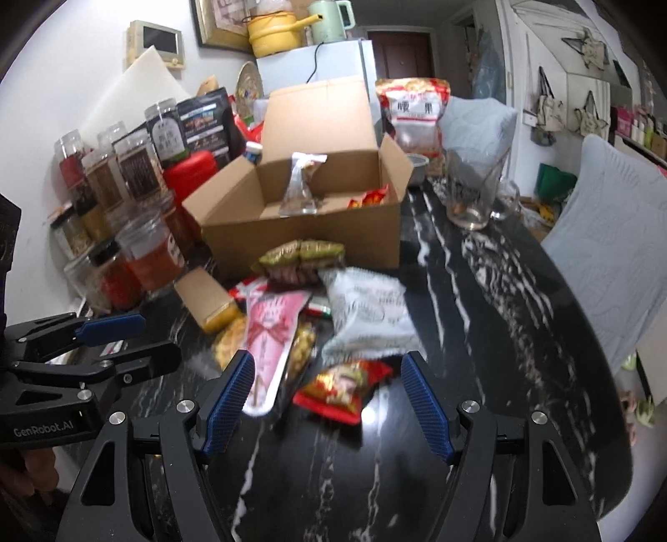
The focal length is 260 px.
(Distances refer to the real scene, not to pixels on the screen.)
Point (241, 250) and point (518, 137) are two hundred fourteen centimetres apart.
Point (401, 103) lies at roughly forty-five centimetres from the camera.
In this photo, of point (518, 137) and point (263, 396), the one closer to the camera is point (263, 396).
